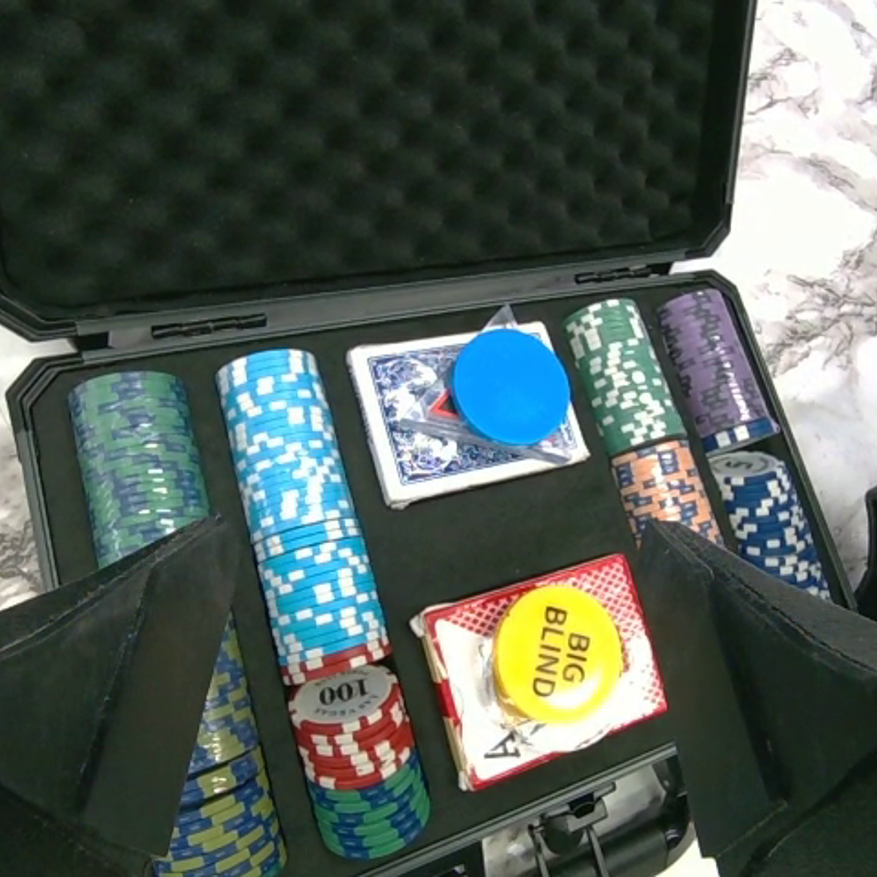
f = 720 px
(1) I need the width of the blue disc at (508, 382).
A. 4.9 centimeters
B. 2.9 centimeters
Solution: A.
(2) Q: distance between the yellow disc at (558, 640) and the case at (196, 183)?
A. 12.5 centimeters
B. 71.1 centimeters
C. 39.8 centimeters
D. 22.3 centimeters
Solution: D.
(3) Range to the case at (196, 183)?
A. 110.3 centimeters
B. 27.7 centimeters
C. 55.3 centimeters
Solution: B.
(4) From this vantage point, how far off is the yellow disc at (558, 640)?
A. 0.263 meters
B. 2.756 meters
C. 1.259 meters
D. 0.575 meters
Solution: A.
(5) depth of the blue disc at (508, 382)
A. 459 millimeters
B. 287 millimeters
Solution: B.
